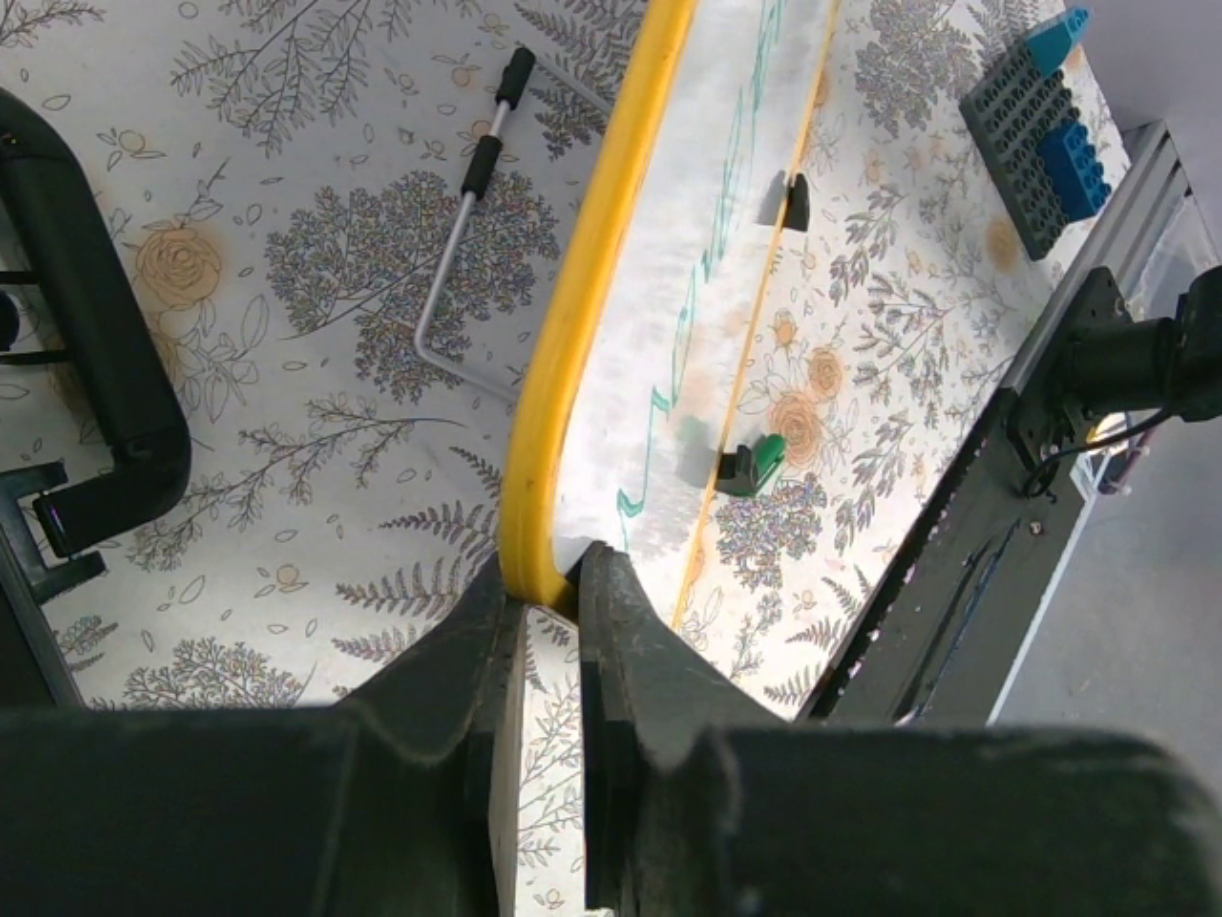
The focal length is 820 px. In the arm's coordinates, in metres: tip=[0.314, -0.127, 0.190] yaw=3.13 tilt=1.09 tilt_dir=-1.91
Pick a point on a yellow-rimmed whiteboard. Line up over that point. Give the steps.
Yellow-rimmed whiteboard: pixel (627, 396)
Where the gripper would land: (307, 569)
Gap right in the picture ≈ 0.011 m
Gap up in the picture ≈ 0.032 m
Picture right, in the arm's axes = (cos(yaw), sin(yaw)) = (cos(3.13), sin(3.13)) = (-1.000, 0.012)
Picture up, in the arm's axes = (-sin(yaw), cos(yaw)) = (-0.012, -1.000)
Move = gap right * picture right + gap up * picture up = 0.011 * (-1.000, 0.012) + 0.032 * (-0.012, -1.000) = (-0.011, -0.032) m
Target = tip + move = (0.314, -0.127) + (-0.011, -0.032) = (0.303, -0.159) m
Length of the move = sqrt((-0.011)^2 + (-0.032)^2) = 0.034 m
Already lined up (within 0.02 m)? 0.034 >= 0.02, so no
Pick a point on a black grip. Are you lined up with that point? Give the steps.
Black grip: pixel (516, 77)
Where the gripper would land: (307, 569)
Gap right in the picture ≈ 0.077 m
Gap up in the picture ≈ 0.213 m
Picture right, in the arm's axes = (cos(yaw), sin(yaw)) = (cos(3.13), sin(3.13)) = (-1.000, 0.012)
Picture up, in the arm's axes = (-sin(yaw), cos(yaw)) = (-0.012, -1.000)
Move = gap right * picture right + gap up * picture up = 0.077 * (-1.000, 0.012) + 0.213 * (-0.012, -1.000) = (-0.080, -0.212) m
Target = tip + move = (0.314, -0.127) + (-0.080, -0.212) = (0.234, -0.339) m
Length of the move = sqrt((-0.080)^2 + (-0.212)^2) = 0.227 m
Lined up (within 0.02 m)? 0.227 >= 0.02, so no
